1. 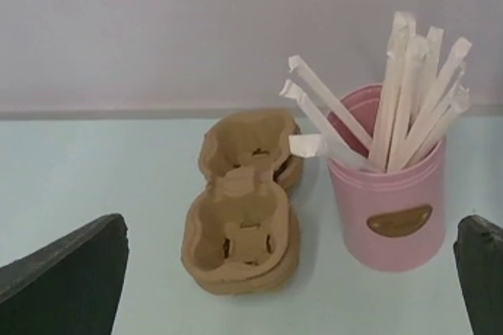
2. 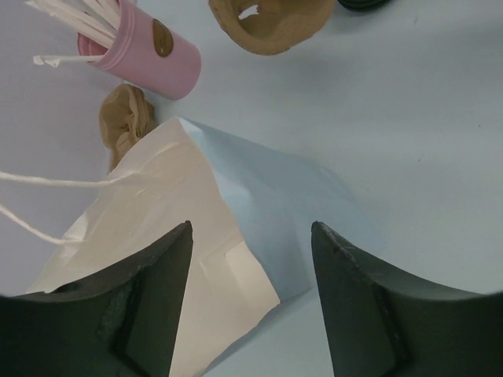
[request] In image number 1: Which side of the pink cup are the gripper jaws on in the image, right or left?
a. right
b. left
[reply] b
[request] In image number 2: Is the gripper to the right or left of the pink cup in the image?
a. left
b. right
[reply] b
